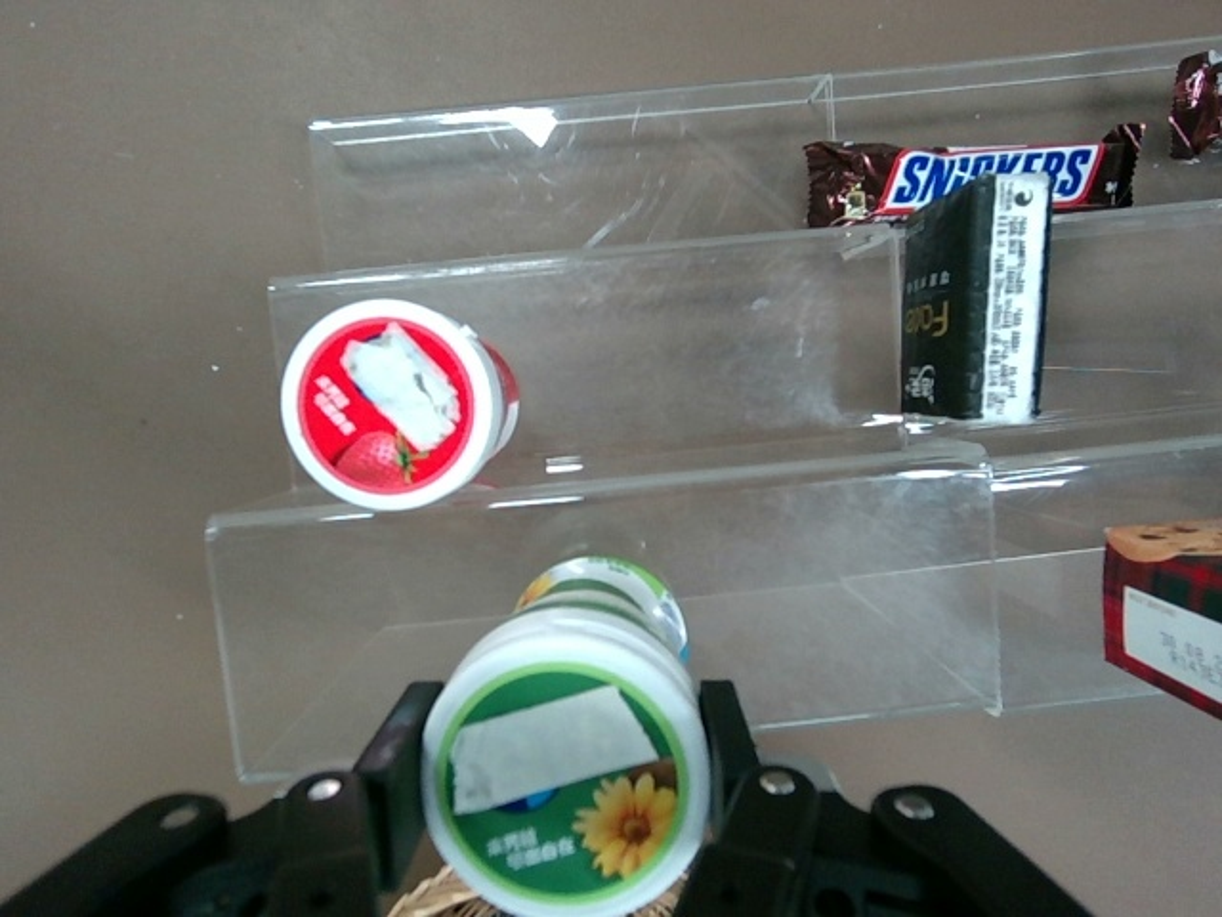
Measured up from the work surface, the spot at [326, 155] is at 0.0 cm.
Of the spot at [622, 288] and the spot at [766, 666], the spot at [622, 288] is lower.
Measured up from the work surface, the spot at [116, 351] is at 0.0 cm.
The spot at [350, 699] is 14.7 cm above the work surface.
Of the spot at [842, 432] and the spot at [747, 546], the spot at [842, 432] is lower.
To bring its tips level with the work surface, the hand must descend 20.9 cm.
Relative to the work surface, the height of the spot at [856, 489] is 14.5 cm.
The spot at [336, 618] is 14.8 cm above the work surface.
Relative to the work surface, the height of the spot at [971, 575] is 14.5 cm.
